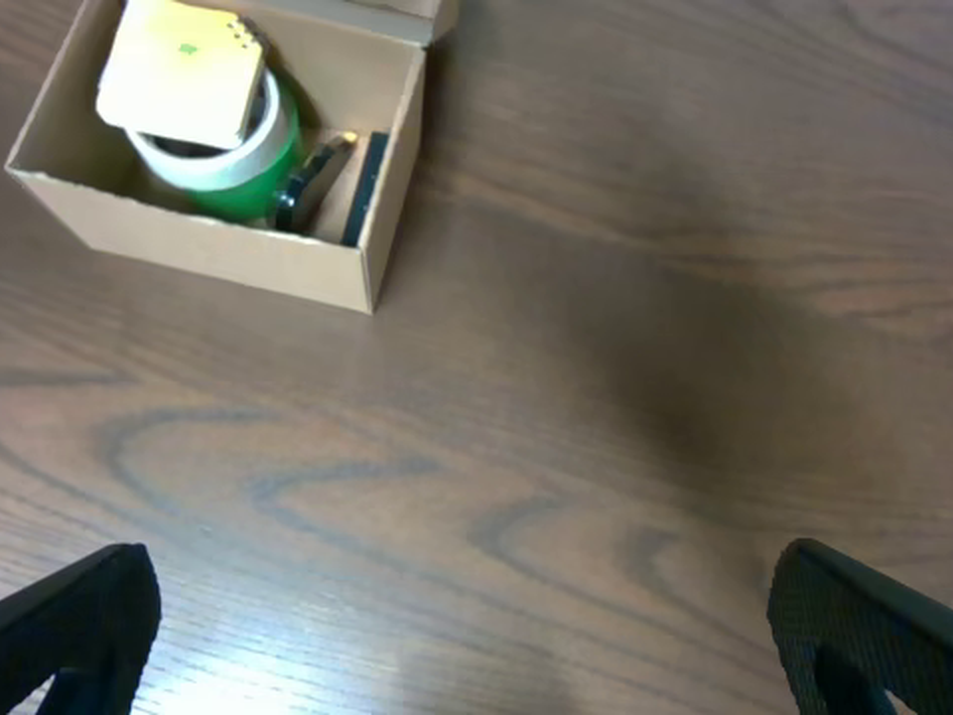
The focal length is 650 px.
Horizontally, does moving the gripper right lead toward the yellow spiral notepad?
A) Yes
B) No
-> B
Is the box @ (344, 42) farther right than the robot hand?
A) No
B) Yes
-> A
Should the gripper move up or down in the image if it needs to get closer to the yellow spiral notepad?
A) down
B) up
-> B
